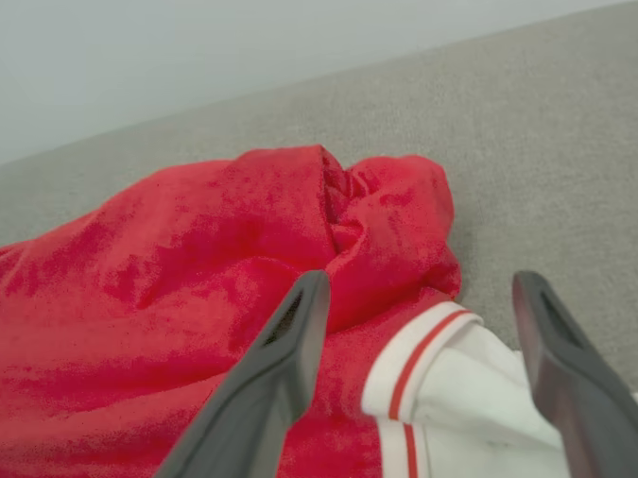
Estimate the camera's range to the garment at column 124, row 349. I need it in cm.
23.1 centimeters.
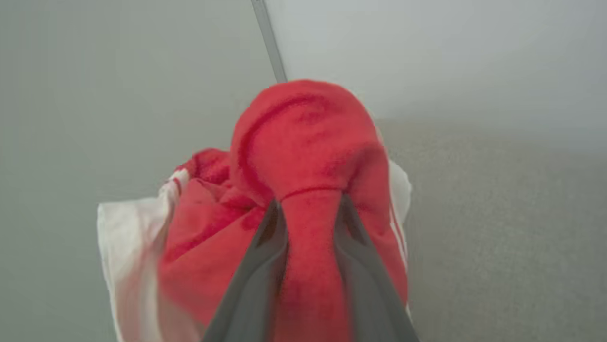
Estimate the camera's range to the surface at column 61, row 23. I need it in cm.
33.1 centimeters.
